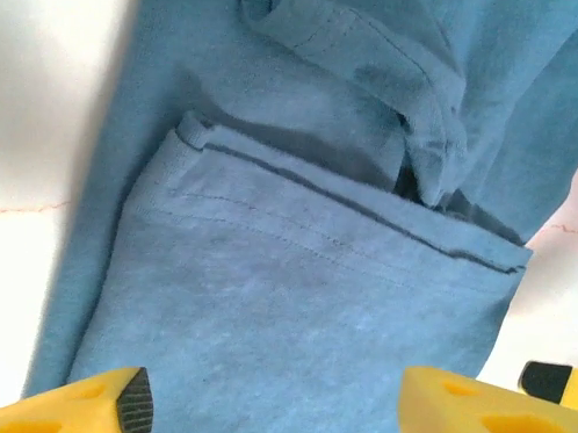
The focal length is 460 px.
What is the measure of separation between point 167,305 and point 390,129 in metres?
0.094

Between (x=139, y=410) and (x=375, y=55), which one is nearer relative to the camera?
(x=139, y=410)

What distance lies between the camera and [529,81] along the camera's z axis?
0.173 meters

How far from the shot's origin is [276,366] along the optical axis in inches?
6.86

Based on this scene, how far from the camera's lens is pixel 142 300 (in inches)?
5.14

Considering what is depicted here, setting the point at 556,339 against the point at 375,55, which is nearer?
the point at 375,55

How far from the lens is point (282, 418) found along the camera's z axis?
0.183 metres

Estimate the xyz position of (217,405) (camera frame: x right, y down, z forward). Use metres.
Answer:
(-0.026, 0.069, 0.164)

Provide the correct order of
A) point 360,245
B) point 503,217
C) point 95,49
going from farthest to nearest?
point 503,217, point 360,245, point 95,49

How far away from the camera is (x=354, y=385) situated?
0.197m

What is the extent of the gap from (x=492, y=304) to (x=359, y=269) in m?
0.097

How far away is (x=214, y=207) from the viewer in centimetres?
13.4

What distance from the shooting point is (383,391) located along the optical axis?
8.17 inches

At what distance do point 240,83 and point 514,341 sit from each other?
0.895 ft

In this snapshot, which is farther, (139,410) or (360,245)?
(360,245)

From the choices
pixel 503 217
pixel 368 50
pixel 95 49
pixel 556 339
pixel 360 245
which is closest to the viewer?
pixel 95 49

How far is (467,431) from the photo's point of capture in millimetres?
66

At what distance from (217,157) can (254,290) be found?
51 mm

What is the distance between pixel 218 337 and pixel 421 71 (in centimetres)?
10.5

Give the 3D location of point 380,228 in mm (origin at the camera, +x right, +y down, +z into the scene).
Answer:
(32, 4, 163)

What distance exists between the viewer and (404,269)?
180mm

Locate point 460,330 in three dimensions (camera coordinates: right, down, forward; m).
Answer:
(0.083, 0.055, 0.223)
